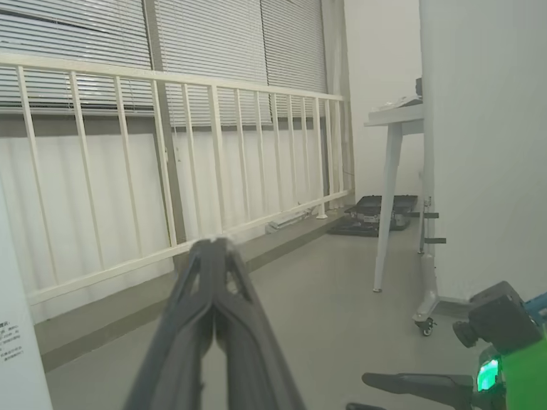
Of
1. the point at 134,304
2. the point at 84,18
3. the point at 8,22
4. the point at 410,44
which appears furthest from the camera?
the point at 410,44

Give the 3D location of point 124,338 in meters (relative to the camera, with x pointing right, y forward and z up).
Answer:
(-0.556, 1.281, -0.504)

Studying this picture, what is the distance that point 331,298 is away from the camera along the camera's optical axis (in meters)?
1.518

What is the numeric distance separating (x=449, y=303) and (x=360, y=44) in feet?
5.846

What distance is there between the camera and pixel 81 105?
118.0cm

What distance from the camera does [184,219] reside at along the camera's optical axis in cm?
163.5

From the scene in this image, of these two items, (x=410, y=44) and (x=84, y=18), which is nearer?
(x=84, y=18)

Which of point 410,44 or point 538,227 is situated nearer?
point 538,227

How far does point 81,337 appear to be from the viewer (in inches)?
46.65

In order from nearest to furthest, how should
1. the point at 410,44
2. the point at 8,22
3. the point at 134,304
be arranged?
the point at 8,22 → the point at 134,304 → the point at 410,44

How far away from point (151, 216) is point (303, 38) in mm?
1458

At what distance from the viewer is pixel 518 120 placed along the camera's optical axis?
1.058 m

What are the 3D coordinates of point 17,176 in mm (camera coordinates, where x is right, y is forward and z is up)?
(-910, 1130, 99)

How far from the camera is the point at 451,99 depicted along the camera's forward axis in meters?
1.121

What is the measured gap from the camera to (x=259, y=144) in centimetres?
177.1

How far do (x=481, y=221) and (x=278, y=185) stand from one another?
3.394 ft

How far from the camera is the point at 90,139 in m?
1.287

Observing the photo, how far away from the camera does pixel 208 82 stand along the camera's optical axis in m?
1.443

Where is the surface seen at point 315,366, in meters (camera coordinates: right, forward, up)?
(0.116, 1.087, -0.473)

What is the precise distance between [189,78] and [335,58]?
1.388m

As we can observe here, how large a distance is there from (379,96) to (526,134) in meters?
1.467

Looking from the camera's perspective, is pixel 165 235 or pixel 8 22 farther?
pixel 165 235

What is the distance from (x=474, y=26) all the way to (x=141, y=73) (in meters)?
1.062
